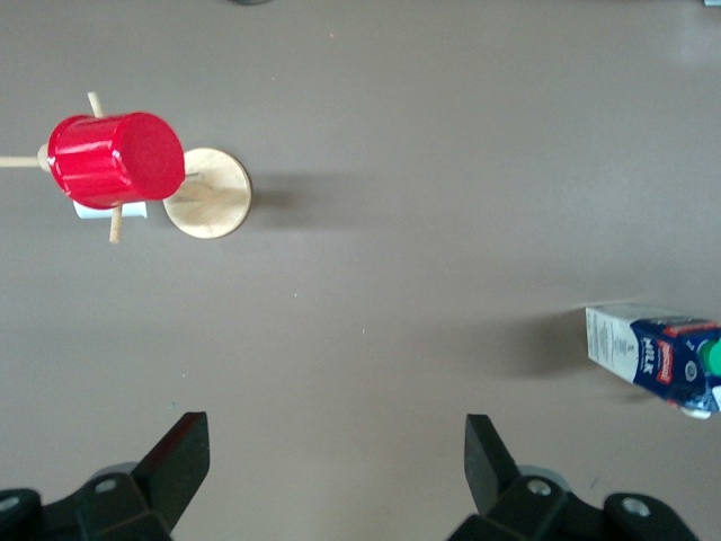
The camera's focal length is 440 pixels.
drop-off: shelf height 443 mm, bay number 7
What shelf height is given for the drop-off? 443 mm
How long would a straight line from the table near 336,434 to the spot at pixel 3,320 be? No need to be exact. 53 cm
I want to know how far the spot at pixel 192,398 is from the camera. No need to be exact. 64 cm
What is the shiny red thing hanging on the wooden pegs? A red cup or mug.
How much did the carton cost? The photo can't tell me that.
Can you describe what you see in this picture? Looking down at a plain grey surface, I see a red cup on a wooden stand with pegs at the upper left, a milk carton at the right edge, and two black gripper fingers at the bottom.
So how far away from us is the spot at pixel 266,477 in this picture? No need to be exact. 65 cm
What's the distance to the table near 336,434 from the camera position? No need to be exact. 64 cm
